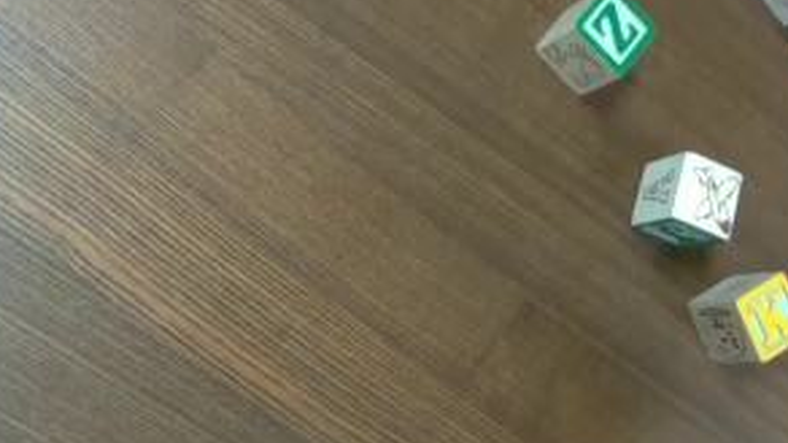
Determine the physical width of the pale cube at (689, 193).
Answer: Approx. 4.0 centimeters
